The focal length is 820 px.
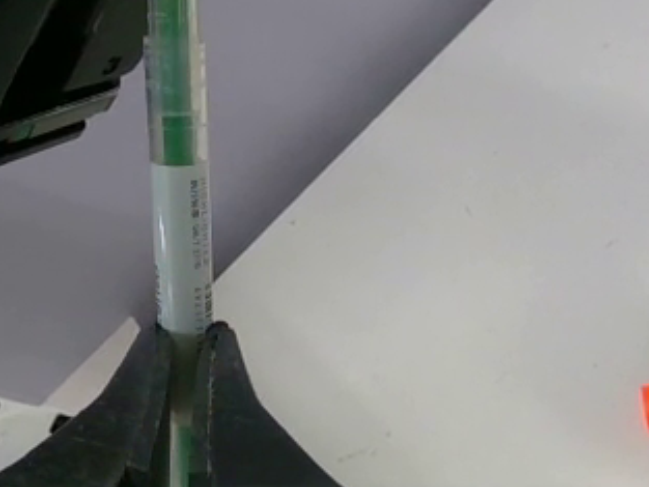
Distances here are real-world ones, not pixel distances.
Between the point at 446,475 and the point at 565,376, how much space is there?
89mm

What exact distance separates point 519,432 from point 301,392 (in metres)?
0.172

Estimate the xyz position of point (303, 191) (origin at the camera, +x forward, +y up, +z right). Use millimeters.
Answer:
(758, 48, -21)

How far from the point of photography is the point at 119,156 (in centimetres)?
70.5

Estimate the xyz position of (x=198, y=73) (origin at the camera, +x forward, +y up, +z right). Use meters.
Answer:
(0.129, 0.027, -0.020)

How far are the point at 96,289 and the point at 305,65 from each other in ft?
0.938

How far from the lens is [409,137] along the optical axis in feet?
2.340

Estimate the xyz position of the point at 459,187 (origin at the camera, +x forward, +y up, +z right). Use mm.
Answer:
(639, 43, 101)

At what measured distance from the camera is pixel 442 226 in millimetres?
623

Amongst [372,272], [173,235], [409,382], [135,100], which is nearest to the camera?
[173,235]

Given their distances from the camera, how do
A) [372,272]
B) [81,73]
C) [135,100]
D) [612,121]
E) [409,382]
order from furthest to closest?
[135,100]
[372,272]
[612,121]
[409,382]
[81,73]

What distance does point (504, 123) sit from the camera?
2.151 ft

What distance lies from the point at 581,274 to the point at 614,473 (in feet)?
0.440

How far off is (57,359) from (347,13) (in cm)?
42.5

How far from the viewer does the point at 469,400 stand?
1.678ft

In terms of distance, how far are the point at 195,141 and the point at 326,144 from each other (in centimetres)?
67.8

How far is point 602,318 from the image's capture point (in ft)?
1.636

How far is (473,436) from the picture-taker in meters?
0.495

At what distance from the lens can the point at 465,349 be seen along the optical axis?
0.538 metres

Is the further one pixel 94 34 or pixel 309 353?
pixel 309 353

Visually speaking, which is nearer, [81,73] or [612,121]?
[81,73]

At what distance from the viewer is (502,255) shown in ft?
1.874

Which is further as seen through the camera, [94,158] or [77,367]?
[77,367]
